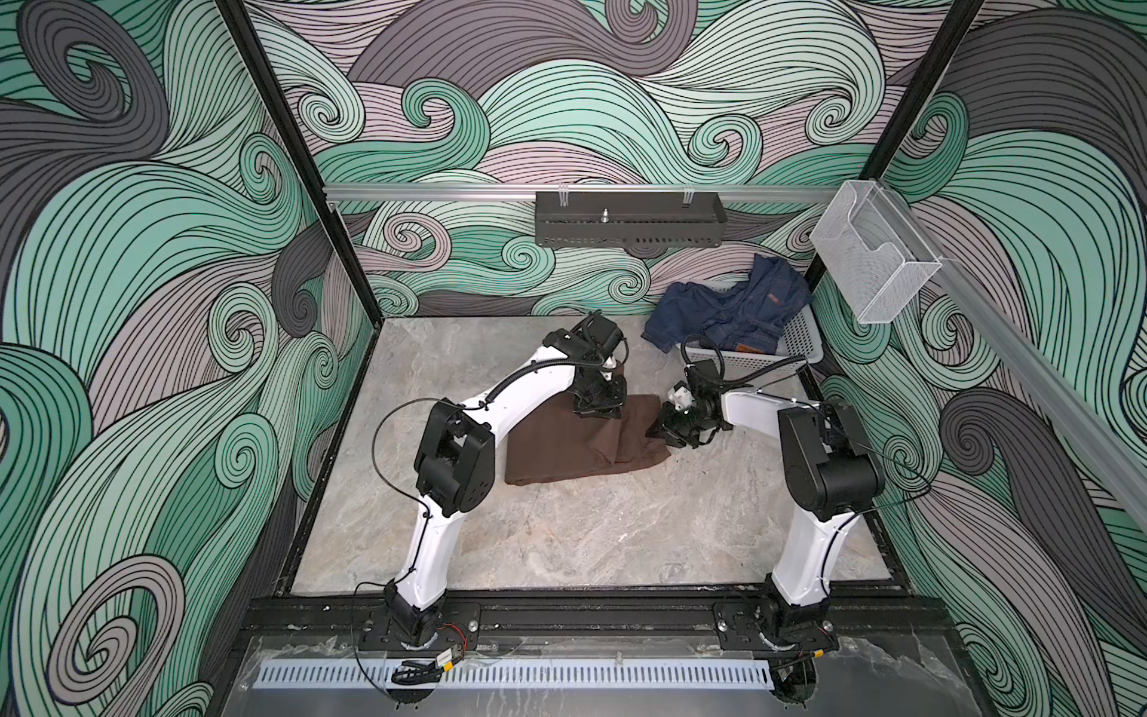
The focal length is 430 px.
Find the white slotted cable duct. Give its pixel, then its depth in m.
(734, 673), 0.715 m
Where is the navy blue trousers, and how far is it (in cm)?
(774, 288), 114.2 cm
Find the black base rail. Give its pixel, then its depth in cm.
(281, 618), 76.2 cm
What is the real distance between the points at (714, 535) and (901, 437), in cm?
43.5
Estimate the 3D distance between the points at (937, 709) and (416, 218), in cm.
135.2
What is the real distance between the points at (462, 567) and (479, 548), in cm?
4.3
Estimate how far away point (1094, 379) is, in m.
0.56
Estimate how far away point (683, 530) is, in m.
0.87
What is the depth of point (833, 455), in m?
0.54
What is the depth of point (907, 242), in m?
0.83
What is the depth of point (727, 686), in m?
0.71
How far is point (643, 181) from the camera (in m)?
0.98
